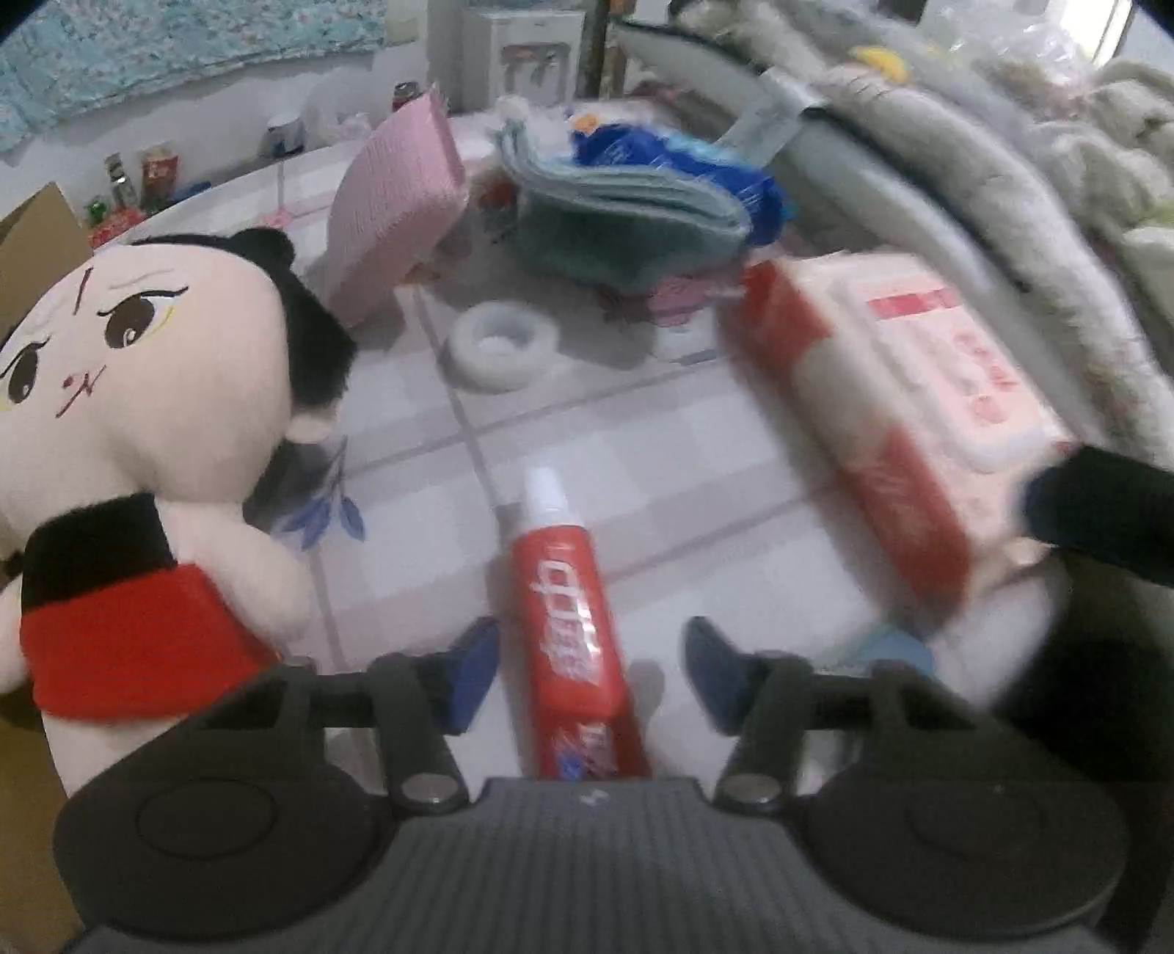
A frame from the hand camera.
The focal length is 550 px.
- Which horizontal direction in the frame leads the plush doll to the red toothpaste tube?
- right
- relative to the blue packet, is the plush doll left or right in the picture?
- left
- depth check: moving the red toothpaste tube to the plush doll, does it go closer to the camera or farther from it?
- closer
